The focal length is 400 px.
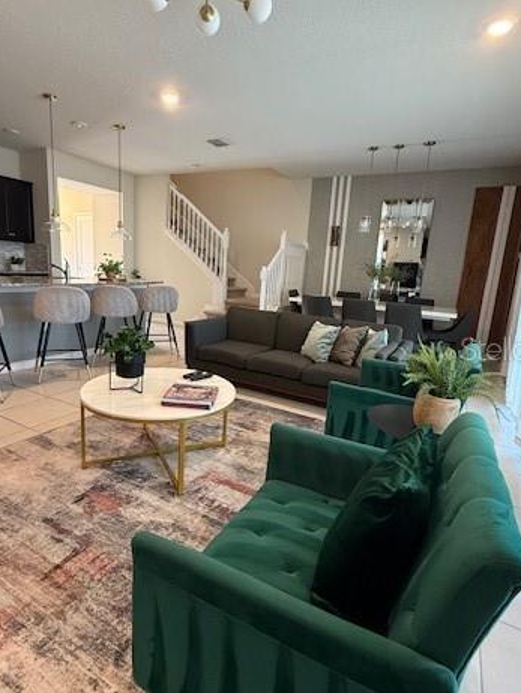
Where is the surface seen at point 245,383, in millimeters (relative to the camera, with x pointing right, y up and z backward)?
(-161, -369, -4058)

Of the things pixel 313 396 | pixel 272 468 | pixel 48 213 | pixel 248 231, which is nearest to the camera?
pixel 272 468

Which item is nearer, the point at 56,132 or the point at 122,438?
the point at 122,438

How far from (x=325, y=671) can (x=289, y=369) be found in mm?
2977

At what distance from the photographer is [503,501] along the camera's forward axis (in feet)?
2.93

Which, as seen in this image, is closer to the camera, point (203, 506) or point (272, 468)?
point (272, 468)

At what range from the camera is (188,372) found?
2.97 meters

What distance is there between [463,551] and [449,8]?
3.08 meters

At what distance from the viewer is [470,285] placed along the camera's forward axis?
6.57 metres

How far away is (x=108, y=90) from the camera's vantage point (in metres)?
3.86

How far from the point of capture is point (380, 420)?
205cm

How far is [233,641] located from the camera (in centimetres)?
89

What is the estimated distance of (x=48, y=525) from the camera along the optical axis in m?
1.96

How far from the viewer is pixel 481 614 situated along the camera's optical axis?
71 centimetres

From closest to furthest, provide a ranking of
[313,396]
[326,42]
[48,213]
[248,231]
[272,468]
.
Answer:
[272,468] → [326,42] → [313,396] → [48,213] → [248,231]

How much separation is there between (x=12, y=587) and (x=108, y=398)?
1.07 meters

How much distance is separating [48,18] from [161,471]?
124 inches

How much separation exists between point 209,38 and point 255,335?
260 centimetres

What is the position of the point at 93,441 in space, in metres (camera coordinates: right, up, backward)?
(-1.20, -0.69, -2.85)

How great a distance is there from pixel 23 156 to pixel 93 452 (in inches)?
226

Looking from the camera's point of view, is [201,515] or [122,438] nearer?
[201,515]

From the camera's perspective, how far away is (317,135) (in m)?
5.02

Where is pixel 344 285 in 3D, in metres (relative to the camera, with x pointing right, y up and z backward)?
(1.52, 1.11, -7.49)
